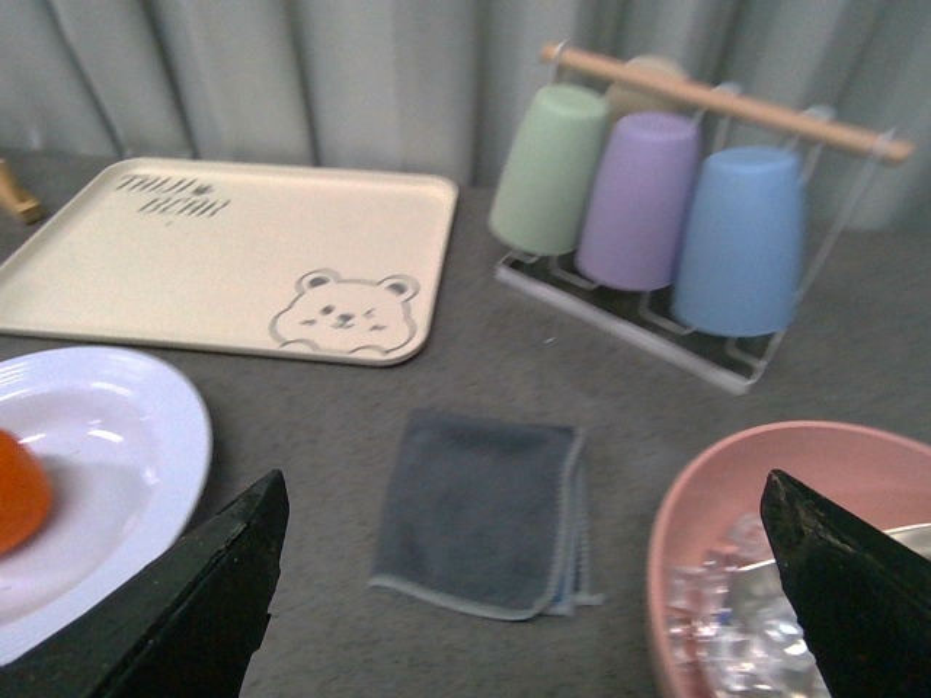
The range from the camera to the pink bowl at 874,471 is 0.29m.
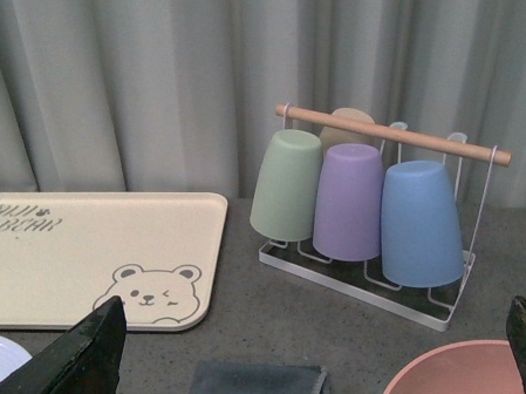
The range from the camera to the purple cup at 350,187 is 0.45m.
